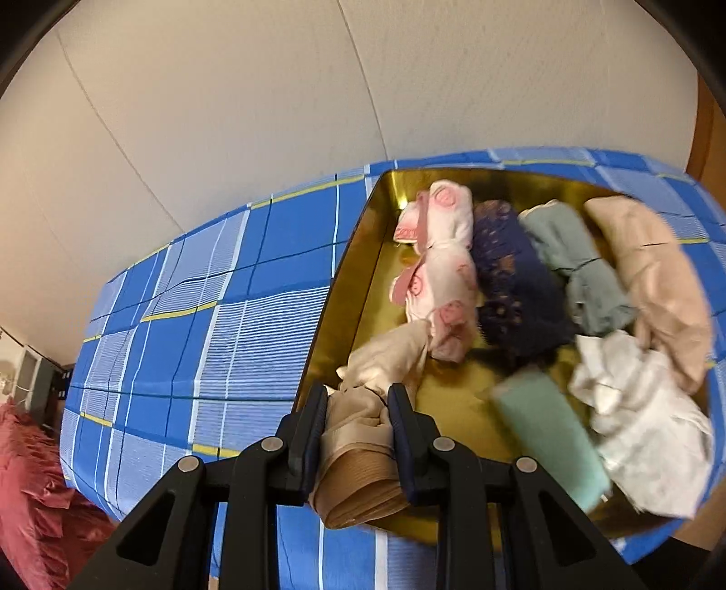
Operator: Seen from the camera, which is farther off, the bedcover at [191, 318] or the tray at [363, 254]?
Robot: bedcover
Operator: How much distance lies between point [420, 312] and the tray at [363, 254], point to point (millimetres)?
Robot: 77
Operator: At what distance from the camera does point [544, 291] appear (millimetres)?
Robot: 140
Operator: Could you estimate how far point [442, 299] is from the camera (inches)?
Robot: 6.1
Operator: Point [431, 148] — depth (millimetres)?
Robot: 334
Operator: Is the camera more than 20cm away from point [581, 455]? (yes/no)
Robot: No
